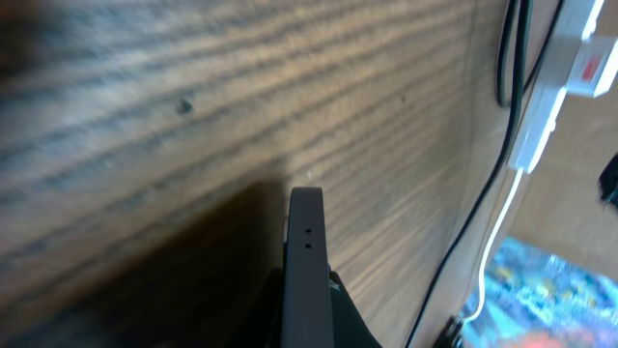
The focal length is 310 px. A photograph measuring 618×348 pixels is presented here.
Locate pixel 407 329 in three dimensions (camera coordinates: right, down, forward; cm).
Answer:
(8.9, 14.2, 28.7)

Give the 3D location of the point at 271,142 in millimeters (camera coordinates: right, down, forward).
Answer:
(-10, -8, 81)

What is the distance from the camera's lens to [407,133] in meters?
0.14

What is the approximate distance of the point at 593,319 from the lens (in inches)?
29.83

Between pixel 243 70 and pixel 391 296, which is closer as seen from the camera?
pixel 243 70

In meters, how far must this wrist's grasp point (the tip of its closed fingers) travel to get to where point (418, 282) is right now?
0.19

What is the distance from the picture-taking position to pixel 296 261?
0.07 metres

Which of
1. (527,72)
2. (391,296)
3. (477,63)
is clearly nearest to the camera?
(477,63)

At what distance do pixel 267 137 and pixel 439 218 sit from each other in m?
0.19

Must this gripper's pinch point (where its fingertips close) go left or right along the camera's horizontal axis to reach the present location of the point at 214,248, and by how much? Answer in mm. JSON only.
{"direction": "left", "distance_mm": 23}

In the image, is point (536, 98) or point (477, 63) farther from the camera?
point (536, 98)

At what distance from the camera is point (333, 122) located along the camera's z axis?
98 mm

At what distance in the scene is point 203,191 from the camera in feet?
0.23

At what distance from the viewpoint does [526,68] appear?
27.8cm

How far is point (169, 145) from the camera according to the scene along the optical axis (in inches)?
2.42

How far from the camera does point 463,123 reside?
0.649ft

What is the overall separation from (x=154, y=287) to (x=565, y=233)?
0.91m

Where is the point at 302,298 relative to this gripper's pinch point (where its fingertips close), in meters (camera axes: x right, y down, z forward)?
(0.000, -0.009, -0.032)

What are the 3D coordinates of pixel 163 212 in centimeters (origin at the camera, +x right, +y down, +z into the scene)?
(-3.1, 0.8, 6.5)

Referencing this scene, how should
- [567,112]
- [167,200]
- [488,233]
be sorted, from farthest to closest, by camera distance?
1. [567,112]
2. [488,233]
3. [167,200]

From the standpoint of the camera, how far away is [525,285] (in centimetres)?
84.4

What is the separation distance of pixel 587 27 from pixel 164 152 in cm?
39.6

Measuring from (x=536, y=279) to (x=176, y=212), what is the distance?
39.89 inches

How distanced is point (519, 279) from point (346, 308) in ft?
3.28

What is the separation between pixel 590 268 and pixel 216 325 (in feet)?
3.06

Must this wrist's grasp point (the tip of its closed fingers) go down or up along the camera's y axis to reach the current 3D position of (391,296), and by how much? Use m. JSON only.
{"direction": "down", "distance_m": 0.049}

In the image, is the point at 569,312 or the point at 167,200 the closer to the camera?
the point at 167,200
